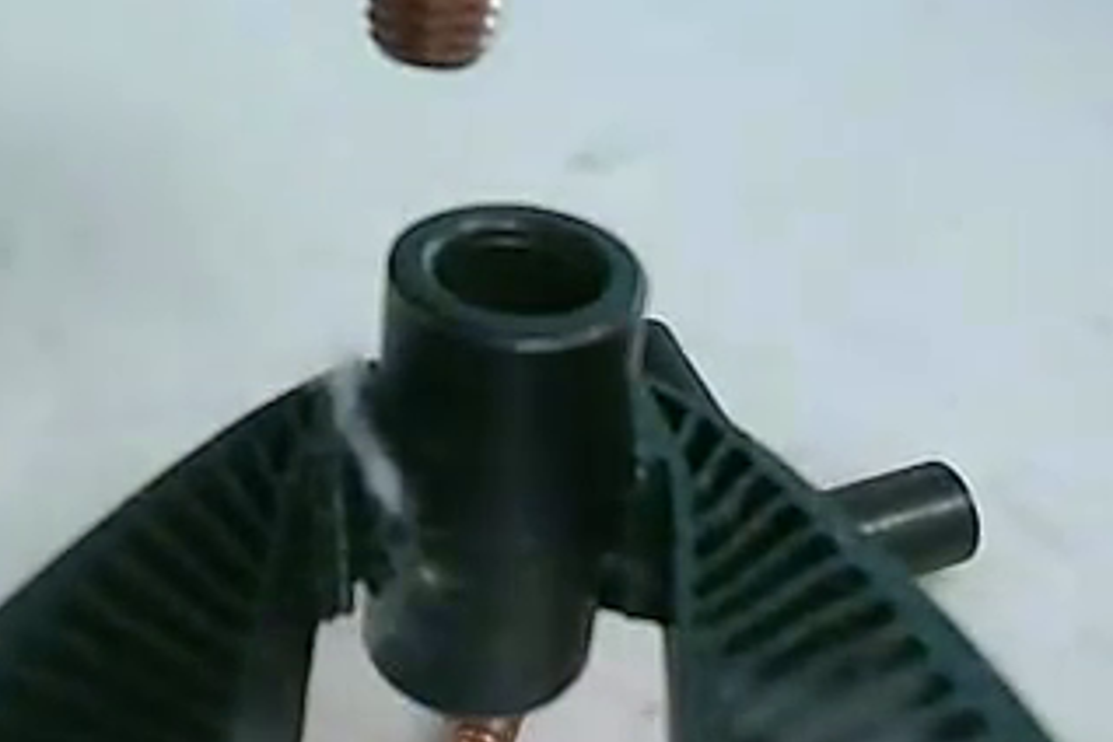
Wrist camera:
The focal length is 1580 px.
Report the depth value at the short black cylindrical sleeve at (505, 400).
11.2 cm

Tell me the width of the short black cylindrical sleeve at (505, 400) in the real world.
2.1 cm

